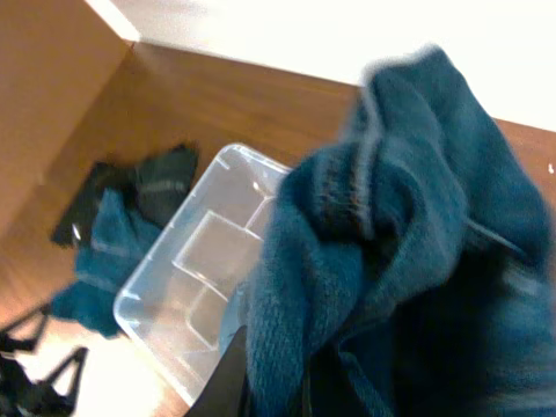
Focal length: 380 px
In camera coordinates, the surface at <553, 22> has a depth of 37.0 centimetres.
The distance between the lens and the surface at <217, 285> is 58.6 centimetres.
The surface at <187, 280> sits 54.2 centimetres from the camera.
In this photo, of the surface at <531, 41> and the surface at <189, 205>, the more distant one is the surface at <189, 205>.
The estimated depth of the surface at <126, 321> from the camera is 46.5 centimetres.
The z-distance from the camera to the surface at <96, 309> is 57.8 centimetres.
